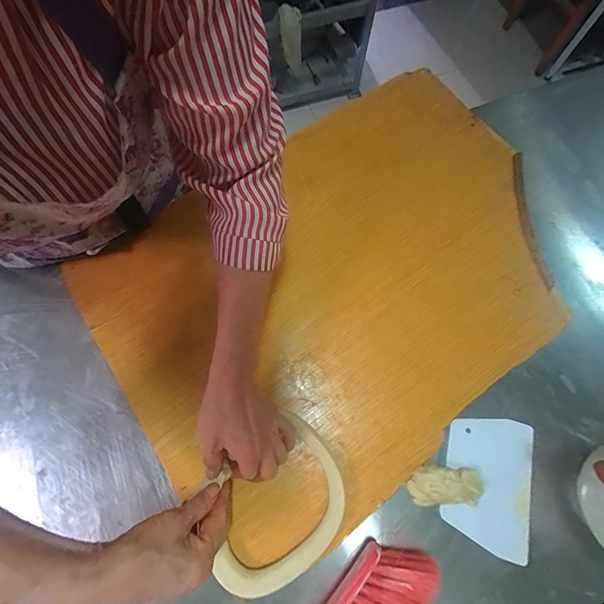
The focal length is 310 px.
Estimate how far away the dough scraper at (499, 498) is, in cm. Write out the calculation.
Opposite edges: (508, 419), (502, 559)
Real size: about 17.2 cm
Size in the image = sqrt((508 - 502)^2 + (559 - 419)^2) = 140 px
Depth = focal length * real size / size in the image = 310 * 17.2 / 140 = 38.1 cm
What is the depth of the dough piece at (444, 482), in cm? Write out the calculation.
Opposite edges: (405, 485), (483, 485)
Real size: about 9.2 cm
Size in the image = 483 - 405 = 78 px
Depth = focal length * real size / size in the image = 310 * 9.2 / 78 = 36.6 cm
